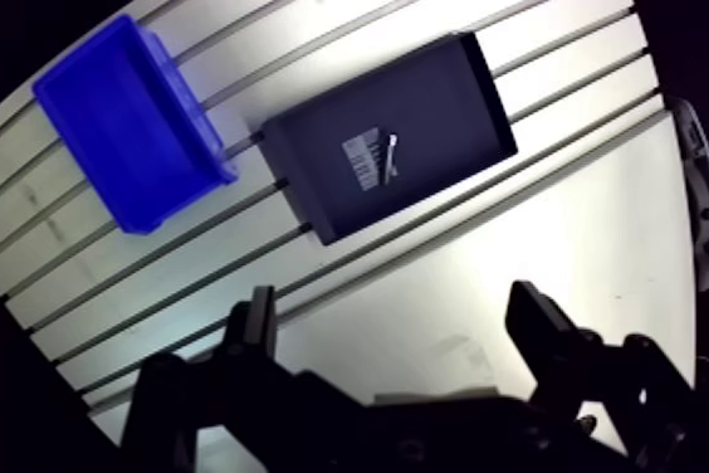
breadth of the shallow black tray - 0.13 m
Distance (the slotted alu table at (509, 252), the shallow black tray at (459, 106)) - 0.17 m
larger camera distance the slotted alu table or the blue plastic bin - the slotted alu table
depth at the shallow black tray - 0.43 m
